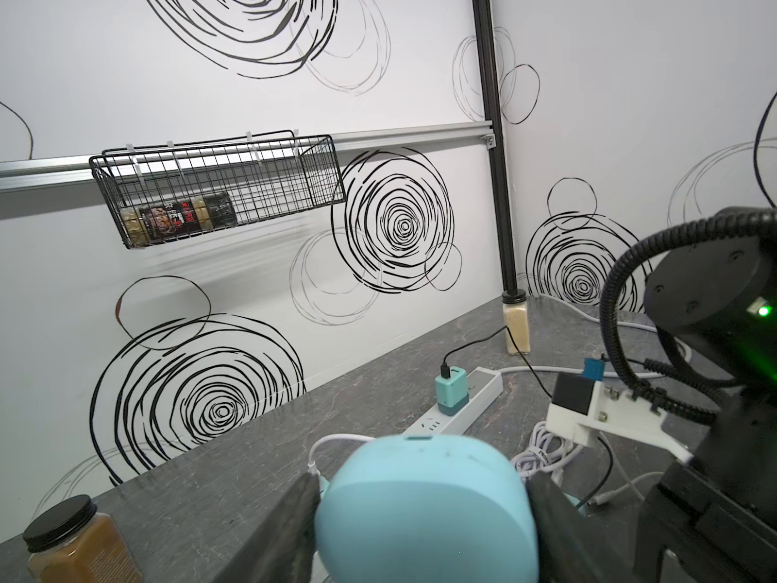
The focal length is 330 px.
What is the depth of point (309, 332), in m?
0.665
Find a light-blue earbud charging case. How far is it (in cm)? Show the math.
Pixel: (425, 506)
Edges: (317, 509), (530, 509)
Size in the image = 530 - 317 = 213 px
Real size ≈ 5.0 cm
Distance = focal length · real size / size in the image = 330 · 5.0 / 213 = 7.7 cm
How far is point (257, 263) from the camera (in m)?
0.602
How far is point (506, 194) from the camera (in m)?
0.887
